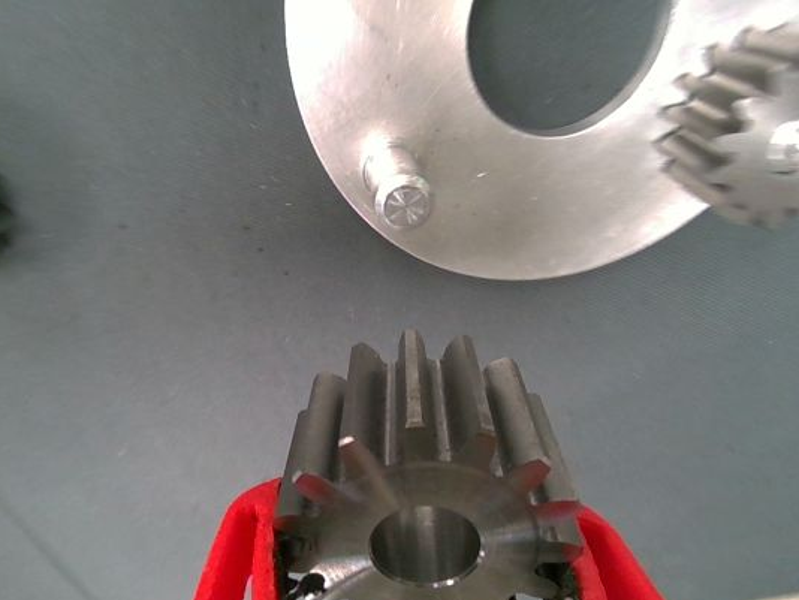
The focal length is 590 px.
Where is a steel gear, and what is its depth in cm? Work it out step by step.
Position in the image: (427, 494)
Endpoints: (285, 536), (556, 442)
Apparent size = √((556 − 285)² + (536 − 442)²) = 287 px
Real size ≈ 4.0 cm
Depth = focal length × real size ÷ apparent size = 590 × 4.0 ÷ 287 = 8.2 cm
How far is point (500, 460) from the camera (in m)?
0.08
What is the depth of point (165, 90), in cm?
15.2
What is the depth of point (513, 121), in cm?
16.2
